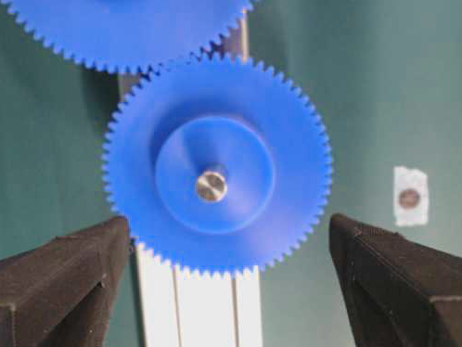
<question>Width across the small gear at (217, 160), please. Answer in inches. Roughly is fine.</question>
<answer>approximately 4 in</answer>
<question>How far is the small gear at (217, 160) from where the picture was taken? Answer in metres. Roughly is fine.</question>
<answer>approximately 0.25 m</answer>
